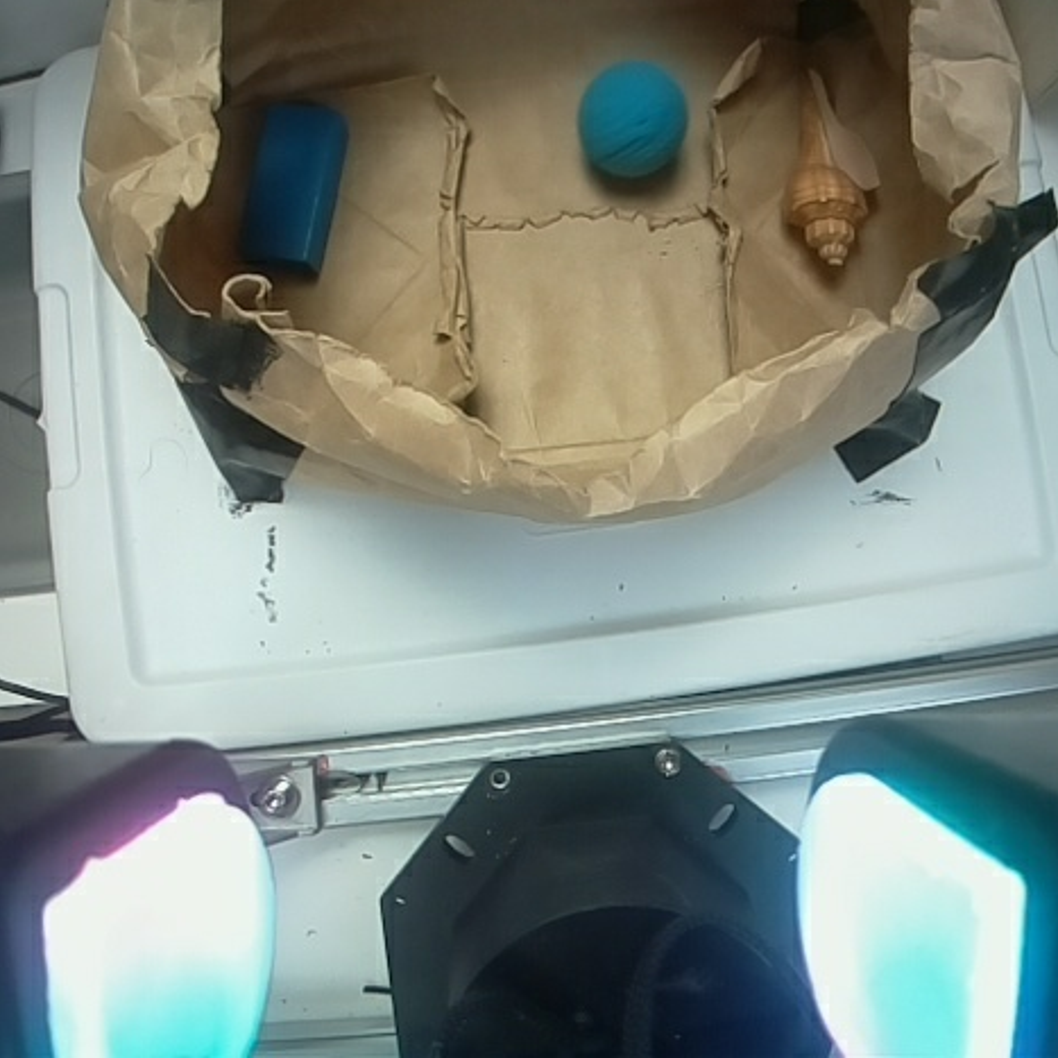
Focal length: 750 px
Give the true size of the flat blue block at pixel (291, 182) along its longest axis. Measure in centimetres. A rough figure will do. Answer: 7 cm
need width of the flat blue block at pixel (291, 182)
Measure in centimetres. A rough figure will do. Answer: 3 cm
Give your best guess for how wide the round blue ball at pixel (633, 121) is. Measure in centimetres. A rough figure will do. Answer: 4 cm
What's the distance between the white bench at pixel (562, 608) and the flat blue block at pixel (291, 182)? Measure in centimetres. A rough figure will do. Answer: 20 cm
